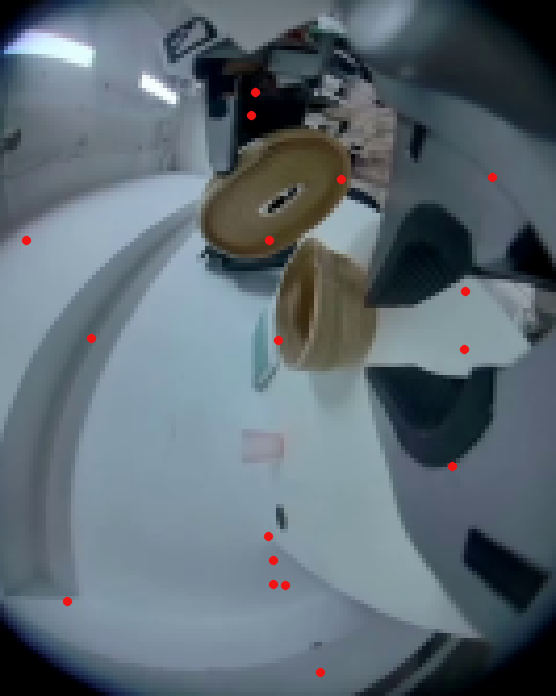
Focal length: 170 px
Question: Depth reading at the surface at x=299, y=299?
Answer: 32.1 centimetres

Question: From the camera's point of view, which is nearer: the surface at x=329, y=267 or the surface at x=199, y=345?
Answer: the surface at x=329, y=267

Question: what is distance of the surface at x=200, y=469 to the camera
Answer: 41.4 centimetres

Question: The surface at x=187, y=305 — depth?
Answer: 73.3 centimetres

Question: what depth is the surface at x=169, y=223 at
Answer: 98.0 centimetres

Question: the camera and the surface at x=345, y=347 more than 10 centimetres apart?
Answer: yes

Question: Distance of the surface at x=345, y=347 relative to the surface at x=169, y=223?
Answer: 149.7 centimetres

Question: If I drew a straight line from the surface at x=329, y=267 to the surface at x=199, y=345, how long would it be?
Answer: 58.7 centimetres

